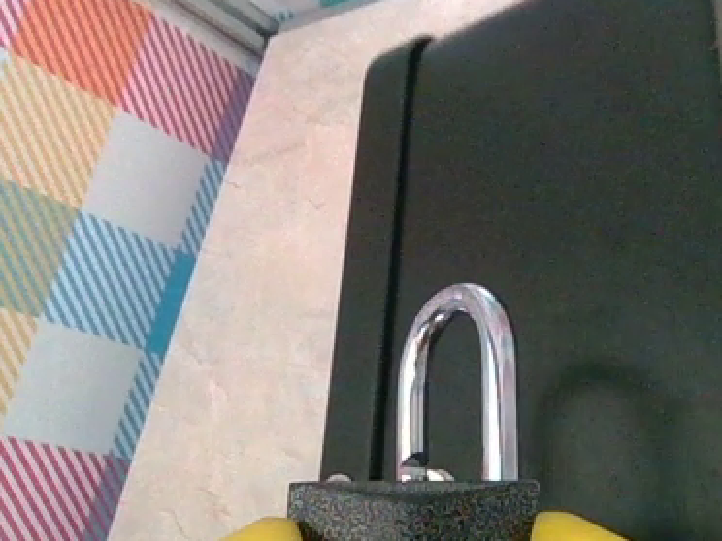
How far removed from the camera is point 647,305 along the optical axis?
0.403ft

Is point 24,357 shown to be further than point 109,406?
No

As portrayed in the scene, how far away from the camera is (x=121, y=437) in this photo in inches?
24.51

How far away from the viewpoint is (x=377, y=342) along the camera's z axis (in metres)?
0.163

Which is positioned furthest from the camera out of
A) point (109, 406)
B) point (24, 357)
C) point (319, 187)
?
point (109, 406)

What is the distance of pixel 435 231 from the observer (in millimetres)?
165

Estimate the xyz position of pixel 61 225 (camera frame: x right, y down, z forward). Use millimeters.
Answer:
(-225, -34, 589)

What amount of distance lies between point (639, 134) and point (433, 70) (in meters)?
0.061

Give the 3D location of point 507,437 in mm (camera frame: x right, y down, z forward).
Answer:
(19, 22, 100)

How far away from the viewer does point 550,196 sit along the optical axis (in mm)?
145

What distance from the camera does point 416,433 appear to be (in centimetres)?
11.9

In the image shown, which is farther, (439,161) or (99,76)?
(99,76)

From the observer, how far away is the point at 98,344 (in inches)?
23.94

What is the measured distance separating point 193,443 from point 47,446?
14.3 centimetres

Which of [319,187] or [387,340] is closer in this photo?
[387,340]

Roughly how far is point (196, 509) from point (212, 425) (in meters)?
0.053

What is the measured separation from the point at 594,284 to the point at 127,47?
56.9 cm

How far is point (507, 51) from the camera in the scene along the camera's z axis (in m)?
0.166

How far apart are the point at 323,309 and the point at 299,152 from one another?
5.27 inches

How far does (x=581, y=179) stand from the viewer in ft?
0.462

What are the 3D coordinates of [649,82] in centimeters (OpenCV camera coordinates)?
(5.3, -3.5, 13.8)

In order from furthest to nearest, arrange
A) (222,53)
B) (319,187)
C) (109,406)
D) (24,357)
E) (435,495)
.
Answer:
(222,53) → (109,406) → (24,357) → (319,187) → (435,495)

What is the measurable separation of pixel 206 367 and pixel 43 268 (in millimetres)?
154
